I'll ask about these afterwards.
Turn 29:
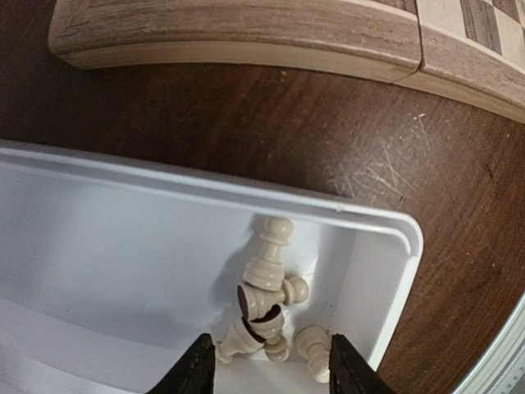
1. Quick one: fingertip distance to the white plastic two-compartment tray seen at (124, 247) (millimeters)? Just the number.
72
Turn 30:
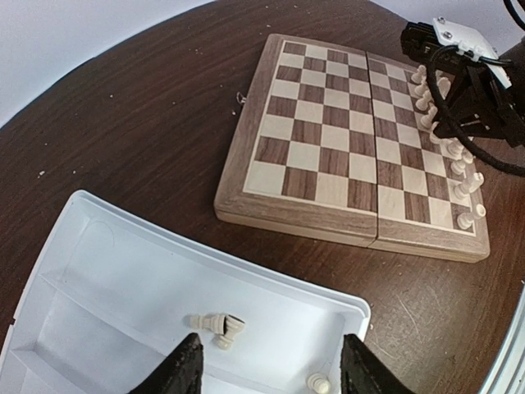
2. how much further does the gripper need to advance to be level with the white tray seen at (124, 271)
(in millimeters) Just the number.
111
